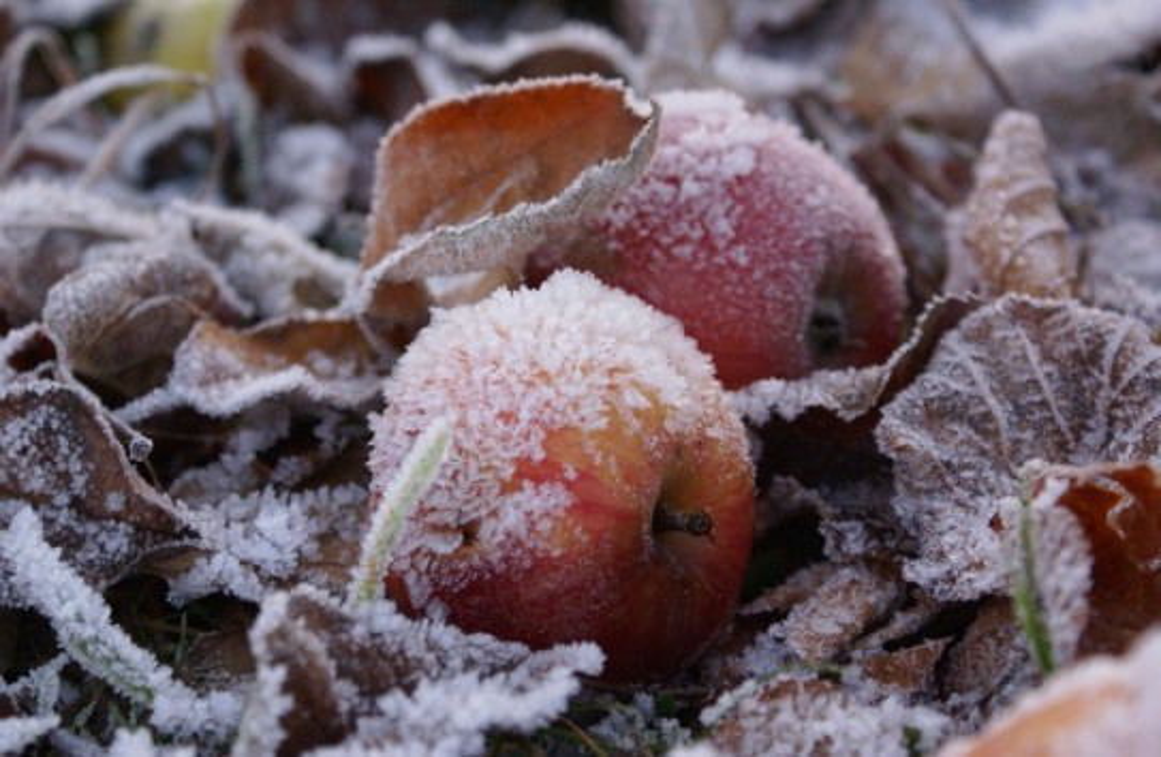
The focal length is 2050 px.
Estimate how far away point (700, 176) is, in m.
0.38
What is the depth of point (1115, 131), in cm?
50.8
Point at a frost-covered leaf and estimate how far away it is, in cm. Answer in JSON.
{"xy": [497, 178], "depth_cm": 38.5}
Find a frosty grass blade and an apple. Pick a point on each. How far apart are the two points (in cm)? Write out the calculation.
Frosty grass blade: at (398, 507), depth ≈ 30.8 cm
Apple: at (571, 477), depth ≈ 32.3 cm
Gap across the image ≈ 2.6 cm
Depth gap = 32.3 - 30.8 = 1.5 cm
Total distance = √(gap across the image² + depth gap²) = √(2.6² + 1.5²) = 3.0 cm
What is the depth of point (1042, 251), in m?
0.40
